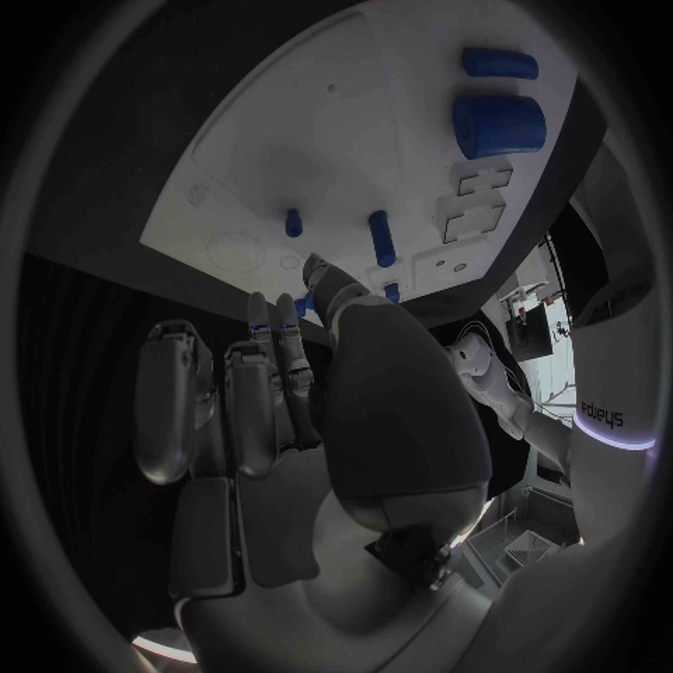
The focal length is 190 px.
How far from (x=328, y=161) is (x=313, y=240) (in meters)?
0.071

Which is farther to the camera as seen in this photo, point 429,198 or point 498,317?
point 498,317

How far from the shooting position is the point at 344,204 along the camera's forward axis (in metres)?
0.131

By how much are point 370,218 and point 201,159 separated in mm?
129

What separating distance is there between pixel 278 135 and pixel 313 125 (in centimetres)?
1.9

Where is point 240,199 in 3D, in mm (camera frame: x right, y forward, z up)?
(-63, 108, 75)

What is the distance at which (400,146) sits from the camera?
10.1cm

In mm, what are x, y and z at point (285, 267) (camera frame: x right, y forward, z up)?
(-55, 216, 66)

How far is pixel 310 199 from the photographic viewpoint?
0.403 feet

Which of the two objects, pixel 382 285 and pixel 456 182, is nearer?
pixel 456 182

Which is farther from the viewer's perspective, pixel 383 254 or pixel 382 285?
pixel 382 285

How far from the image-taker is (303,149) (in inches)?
3.49

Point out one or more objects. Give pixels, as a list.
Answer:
- cylinders (498,125)

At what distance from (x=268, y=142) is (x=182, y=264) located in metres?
0.157

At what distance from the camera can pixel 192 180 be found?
0.094m

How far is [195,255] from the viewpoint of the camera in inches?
6.32

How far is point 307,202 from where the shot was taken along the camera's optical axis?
12.5cm

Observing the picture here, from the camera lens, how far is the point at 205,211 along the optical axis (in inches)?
4.74
